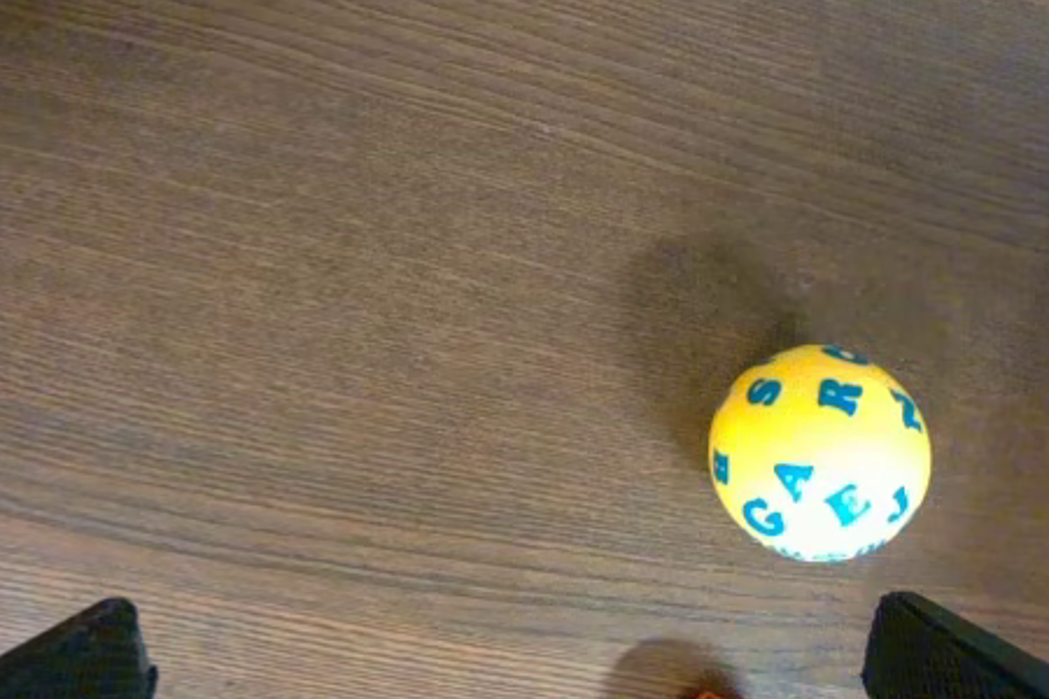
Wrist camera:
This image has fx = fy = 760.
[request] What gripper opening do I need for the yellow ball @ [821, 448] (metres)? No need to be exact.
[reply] 0.06
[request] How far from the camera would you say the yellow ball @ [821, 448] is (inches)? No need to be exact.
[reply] 8
